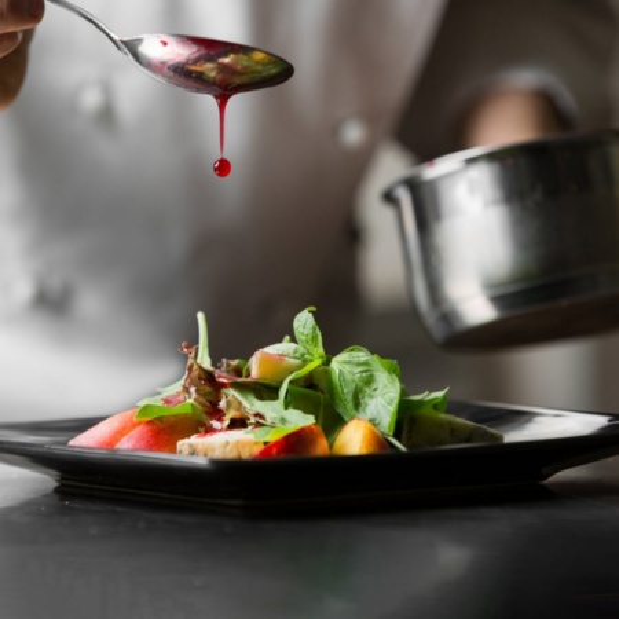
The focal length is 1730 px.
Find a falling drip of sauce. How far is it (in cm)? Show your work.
Position in the image: (222, 160)
Edge pixels: (222, 94), (222, 178)
Apparent size = 178 - 94 = 84 px
Actual size ≈ 3.8 cm
Distance = focal length · actual size / apparent size = 1730 · 3.8 / 84 = 78.3 cm
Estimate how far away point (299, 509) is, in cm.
59.9
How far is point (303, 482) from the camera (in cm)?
59.0
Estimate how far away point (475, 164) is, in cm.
95.2
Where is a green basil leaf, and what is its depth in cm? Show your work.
Position in the image: (365, 388)
Edge pixels: (340, 354), (394, 431)
Apparent size = √((394 - 340)² + (431 - 354)²) = 94 px
Actual size ≈ 3.6 cm
Distance = focal length · actual size / apparent size = 1730 · 3.6 / 94 = 66.3 cm
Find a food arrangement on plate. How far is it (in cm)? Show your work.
Position in the image: (288, 407)
Edge pixels: (69, 444), (498, 432)
Apparent size = √((498 - 69)² + (444 - 432)²) = 429 px
Actual size ≈ 16.4 cm
Distance = focal length · actual size / apparent size = 1730 · 16.4 / 429 = 66.1 cm
